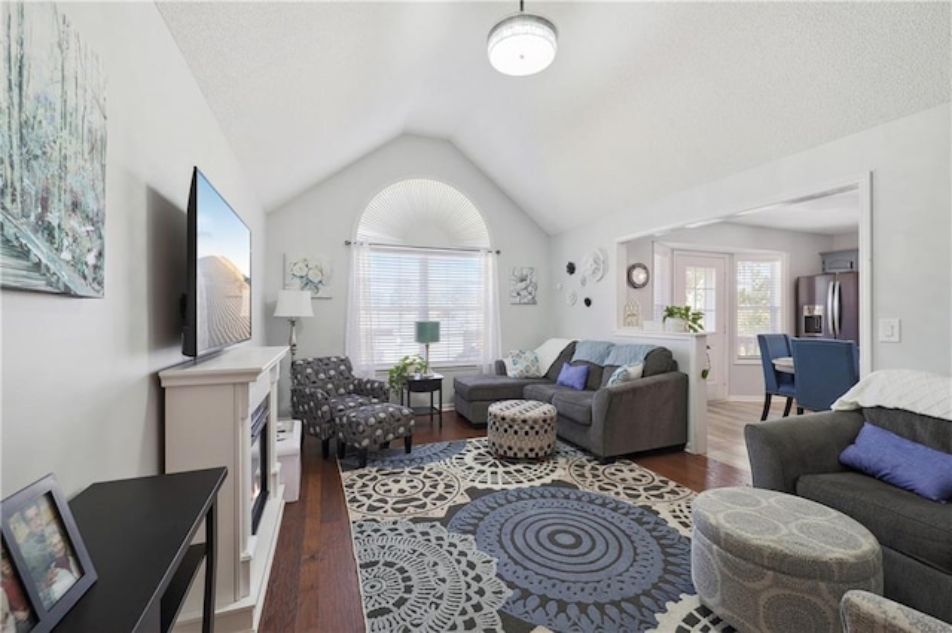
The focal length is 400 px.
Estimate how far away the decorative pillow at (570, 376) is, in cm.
416.0
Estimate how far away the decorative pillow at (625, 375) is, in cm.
353.6
